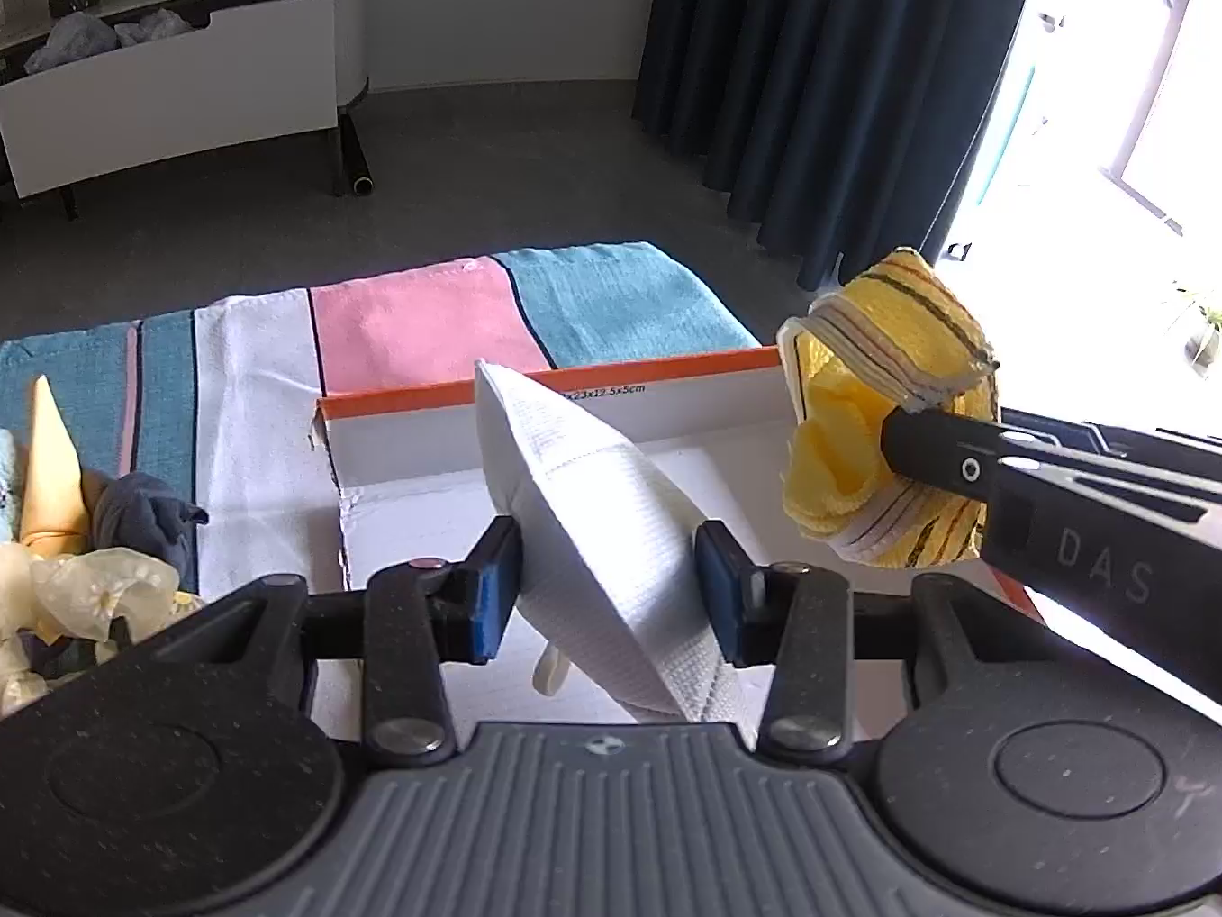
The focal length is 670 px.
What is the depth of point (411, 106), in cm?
142.4
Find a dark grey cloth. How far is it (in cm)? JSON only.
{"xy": [149, 510], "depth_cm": 18.3}
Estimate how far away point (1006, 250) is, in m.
1.44
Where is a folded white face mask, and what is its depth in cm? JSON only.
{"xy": [604, 514], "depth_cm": 11.9}
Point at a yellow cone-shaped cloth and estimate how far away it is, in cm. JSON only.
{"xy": [50, 469], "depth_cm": 20.5}
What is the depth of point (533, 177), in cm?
128.5
